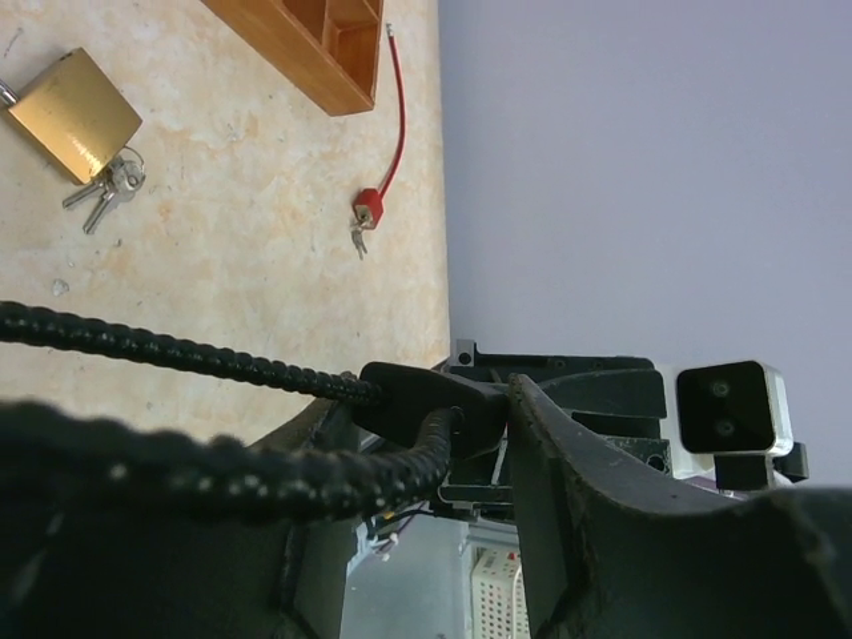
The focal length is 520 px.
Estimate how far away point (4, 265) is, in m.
0.248
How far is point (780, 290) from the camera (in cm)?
68.7
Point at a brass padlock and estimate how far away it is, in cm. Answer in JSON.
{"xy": [72, 112], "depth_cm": 26.0}
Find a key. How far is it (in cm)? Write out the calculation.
Location: (125, 180)
Edges: (88, 217), (140, 165)
Size in the image = √((140 - 88)² + (217 - 165)²) = 74 px
Real size ≈ 4.1 cm
Depth = focal length · real size / size in the image = 520 · 4.1 / 74 = 28.8 cm
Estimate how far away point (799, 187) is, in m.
0.665
